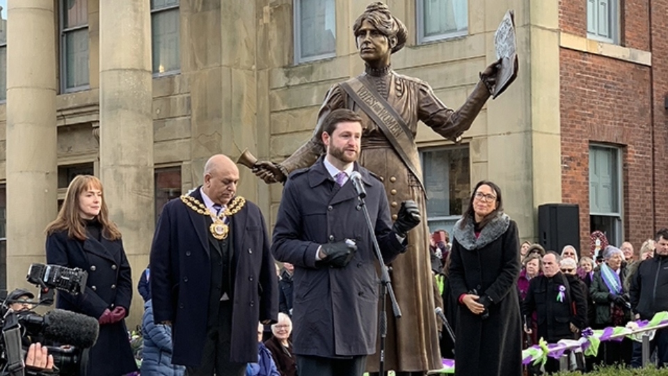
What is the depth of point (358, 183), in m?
6.770
